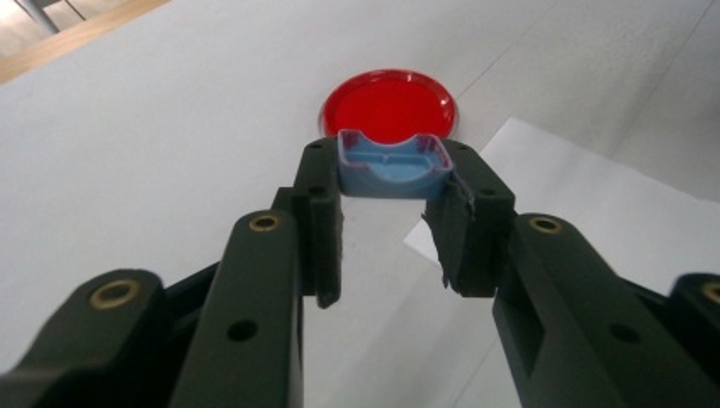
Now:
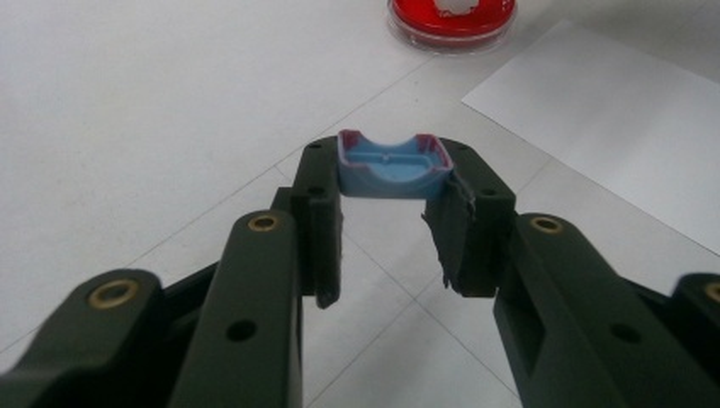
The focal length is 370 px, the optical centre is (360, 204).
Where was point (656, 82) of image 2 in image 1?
[617, 193]
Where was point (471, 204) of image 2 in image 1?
on the gripper
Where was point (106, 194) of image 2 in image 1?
out of view
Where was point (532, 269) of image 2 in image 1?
on the gripper
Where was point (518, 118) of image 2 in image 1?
hidden
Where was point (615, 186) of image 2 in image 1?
hidden
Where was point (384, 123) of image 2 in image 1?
hidden
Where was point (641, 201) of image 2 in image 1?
hidden
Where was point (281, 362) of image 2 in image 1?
on the gripper
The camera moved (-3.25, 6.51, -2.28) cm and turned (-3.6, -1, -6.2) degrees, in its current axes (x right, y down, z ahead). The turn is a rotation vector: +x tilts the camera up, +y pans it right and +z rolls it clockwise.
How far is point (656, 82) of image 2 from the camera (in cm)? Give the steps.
Same point in image 1: (617, 193)
Lens distortion: small
With the camera's turn undone = (617, 193) rotated by (3.6, 1, 6.2) degrees = (628, 198)
Disparity in y = 198 - 82 = 116 px
Pixels from centre = 198 - 204 = -6 px
Depth = (focal length * move down - pixels from centre * move ahead) / disparity = (370 * 6.51 - (-6) * (-2.28)) / 116 = (2408.7 - 13.68) / 116 = 2395.02 / 116 = 20.6 cm
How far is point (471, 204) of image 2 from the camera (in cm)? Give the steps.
Same point in image 1: it moves with the camera, so can't triangulate
Depth by eye: about 8.0 cm
